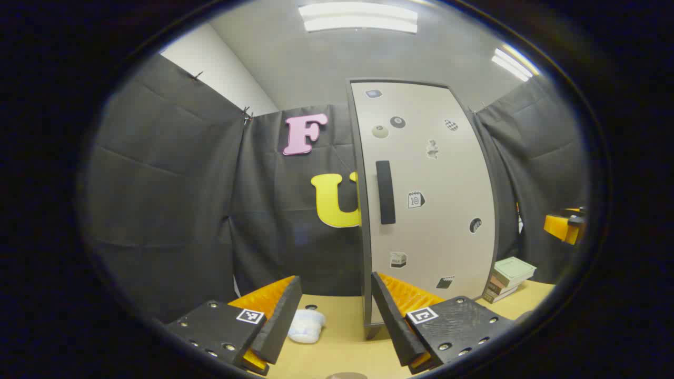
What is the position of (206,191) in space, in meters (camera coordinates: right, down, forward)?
(-0.751, 0.001, 0.751)

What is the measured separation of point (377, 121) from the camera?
0.413 metres

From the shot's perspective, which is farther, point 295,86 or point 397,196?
point 295,86

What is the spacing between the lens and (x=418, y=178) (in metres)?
0.369

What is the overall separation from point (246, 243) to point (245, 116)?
1.184 meters

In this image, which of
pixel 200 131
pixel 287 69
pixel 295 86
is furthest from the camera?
pixel 295 86

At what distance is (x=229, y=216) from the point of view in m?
0.911

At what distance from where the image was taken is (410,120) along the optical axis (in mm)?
401

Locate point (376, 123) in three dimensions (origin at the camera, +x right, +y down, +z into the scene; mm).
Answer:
(108, -207, 411)

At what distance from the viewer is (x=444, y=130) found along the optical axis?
384 mm

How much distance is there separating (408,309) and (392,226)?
0.299m

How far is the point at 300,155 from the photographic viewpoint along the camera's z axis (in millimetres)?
1029

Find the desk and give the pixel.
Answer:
(342, 342)

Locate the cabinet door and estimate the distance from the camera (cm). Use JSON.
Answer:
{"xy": [426, 195], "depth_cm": 36.2}

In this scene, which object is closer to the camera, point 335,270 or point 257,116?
point 335,270

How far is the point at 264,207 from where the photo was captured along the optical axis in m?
0.930

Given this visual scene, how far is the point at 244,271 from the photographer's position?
82.5 cm

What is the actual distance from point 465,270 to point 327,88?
300.7 cm

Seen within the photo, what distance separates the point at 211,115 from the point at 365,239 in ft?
4.071
